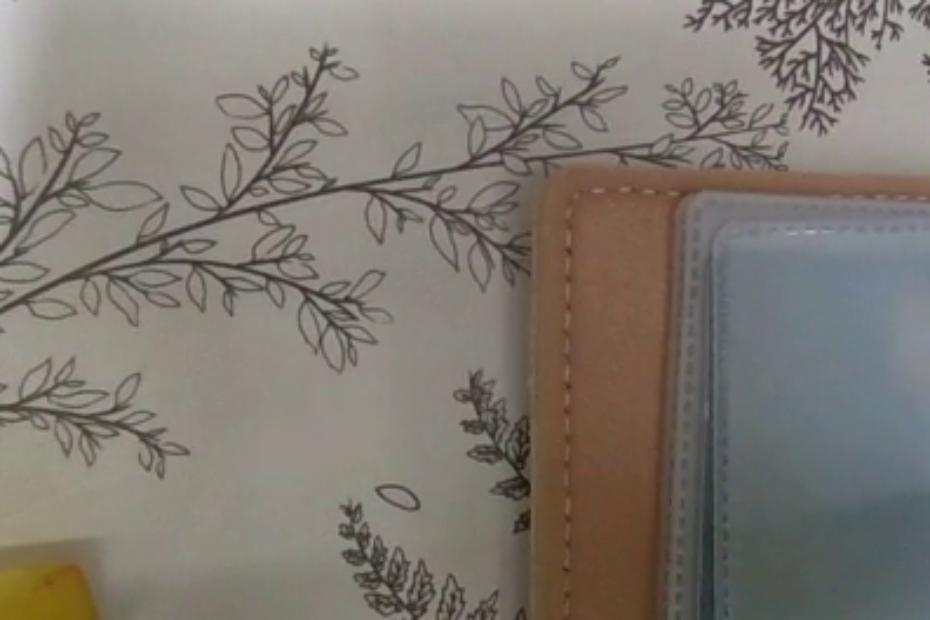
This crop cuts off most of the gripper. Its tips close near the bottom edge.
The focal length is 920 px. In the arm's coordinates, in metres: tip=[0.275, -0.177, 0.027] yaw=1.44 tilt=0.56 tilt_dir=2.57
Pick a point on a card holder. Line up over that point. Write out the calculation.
Card holder: at (592, 499)
Going straight down, the gripper lands at: (520, 566)
Offset right in the image ≈ 0.009 m
Offset up in the image ≈ 0.007 m
Image right, in the arm's axes = (cos(yaw), sin(yaw)) = (cos(1.44), sin(1.44)) = (0.130, 0.991)
Image up, in the arm's axes = (-sin(yaw), cos(yaw)) = (-0.991, 0.130)
Move = offset right × image right + offset up × image up = 0.009 × (0.130, 0.991) + 0.007 × (-0.991, 0.130) = (-0.006, 0.010) m
New position = tip + move = (0.275, -0.177) + (-0.006, 0.010) = (0.269, -0.167) m
Length of the move = √((-0.006)² + 0.010²) = 0.012 m
Lined up before moving (within 0.02 m)? 0.012 < 0.02, so yes
